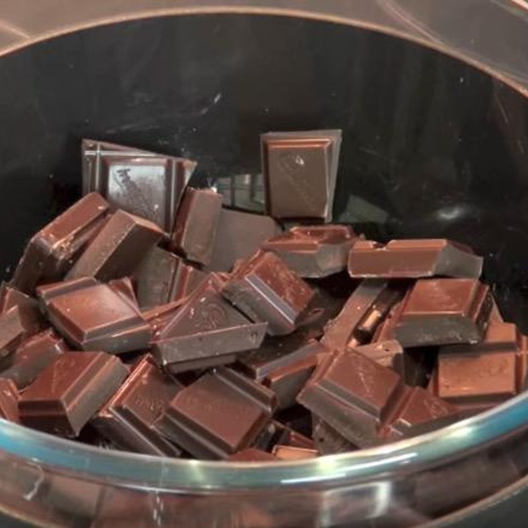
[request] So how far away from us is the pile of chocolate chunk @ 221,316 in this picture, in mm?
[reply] 426 millimetres
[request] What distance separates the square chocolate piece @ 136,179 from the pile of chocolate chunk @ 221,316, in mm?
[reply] 66 millimetres
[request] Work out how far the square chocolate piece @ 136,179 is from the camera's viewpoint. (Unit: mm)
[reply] 475 millimetres
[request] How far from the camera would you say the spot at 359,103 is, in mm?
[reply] 479 millimetres
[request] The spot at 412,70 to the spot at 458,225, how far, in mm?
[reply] 47 millimetres
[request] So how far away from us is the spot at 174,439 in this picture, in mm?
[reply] 406 millimetres
